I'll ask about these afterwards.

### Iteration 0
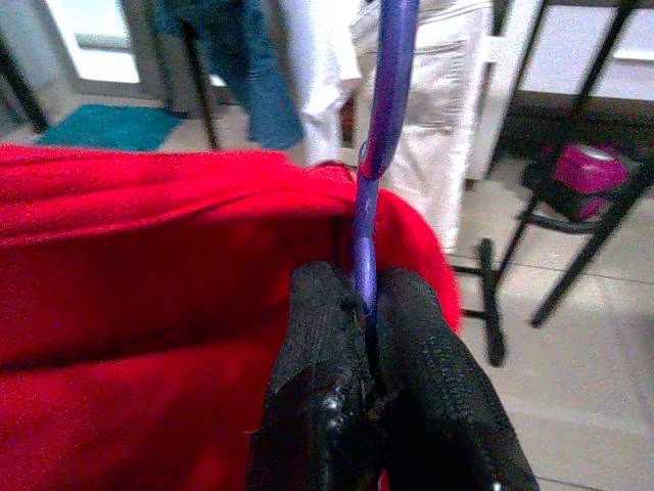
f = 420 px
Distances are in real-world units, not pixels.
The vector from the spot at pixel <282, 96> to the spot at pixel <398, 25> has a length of 59.8 cm.
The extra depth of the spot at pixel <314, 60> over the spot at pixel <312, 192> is 47.7 cm.
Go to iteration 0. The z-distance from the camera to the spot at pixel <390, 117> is 7.1 cm.

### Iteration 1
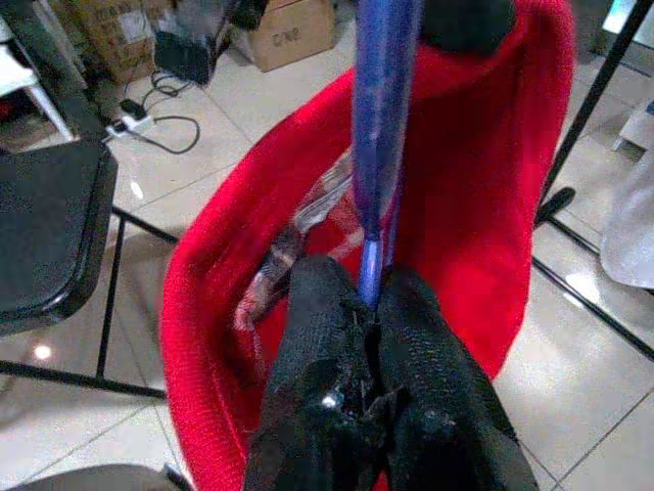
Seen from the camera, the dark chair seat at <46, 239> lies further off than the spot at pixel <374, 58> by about 59.9 cm.
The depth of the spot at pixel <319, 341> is 6.3 cm.
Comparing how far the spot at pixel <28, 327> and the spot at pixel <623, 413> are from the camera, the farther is the spot at pixel <623, 413>.
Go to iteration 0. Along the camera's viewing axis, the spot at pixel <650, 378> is 85.0 cm out.
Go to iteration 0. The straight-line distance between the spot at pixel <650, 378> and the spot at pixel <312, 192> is 104.9 cm.
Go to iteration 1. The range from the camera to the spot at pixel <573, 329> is 84.9 cm.
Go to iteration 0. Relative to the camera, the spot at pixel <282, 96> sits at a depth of 62.6 cm.
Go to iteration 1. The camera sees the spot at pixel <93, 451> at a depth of 81.6 cm.
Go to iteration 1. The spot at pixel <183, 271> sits 11.6 cm from the camera.
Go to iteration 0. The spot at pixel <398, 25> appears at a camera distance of 6.5 cm.
